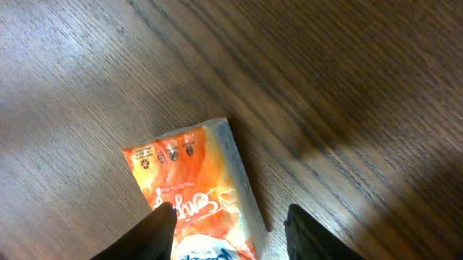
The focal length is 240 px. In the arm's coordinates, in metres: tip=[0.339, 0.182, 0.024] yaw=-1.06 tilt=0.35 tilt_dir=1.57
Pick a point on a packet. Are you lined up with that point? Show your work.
Packet: pixel (187, 168)
Going straight down, the gripper lands at: (235, 203)
Error right in the image ≈ -0.022 m
Error up in the image ≈ 0.014 m
Image right, in the arm's axes = (cos(yaw), sin(yaw)) = (cos(-1.06), sin(-1.06)) = (0.489, -0.872)
Image up, in the arm's axes = (-sin(yaw), cos(yaw)) = (0.872, 0.489)
Move = error right × image right + error up × image up = -0.022 × (0.489, -0.872) + 0.014 × (0.872, 0.489) = (0.001, 0.026) m
New position = tip + move = (0.339, 0.182) + (0.001, 0.026) = (0.340, 0.208) m
Distance to move = √(0.001² + 0.026²) = 0.026 m
Lined up (within 0.02 m)? 0.026 ≥ 0.02, so no
